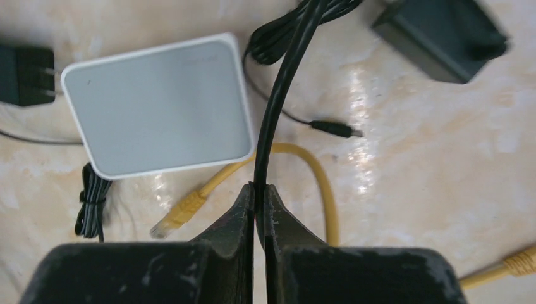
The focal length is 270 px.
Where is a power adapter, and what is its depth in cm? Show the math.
Location: (26, 61)
Edges: (27, 47), (27, 106)
Size in pixels = 106 - 47 = 59 px
True size ≈ 3.3 cm
Depth = focal length * true size / size in pixels = 270 * 3.3 / 59 = 15.1 cm
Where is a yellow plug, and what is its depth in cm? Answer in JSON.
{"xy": [518, 265], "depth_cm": 18.9}
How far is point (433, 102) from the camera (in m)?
0.163
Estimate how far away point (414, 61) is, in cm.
15.0
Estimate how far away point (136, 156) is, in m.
0.165
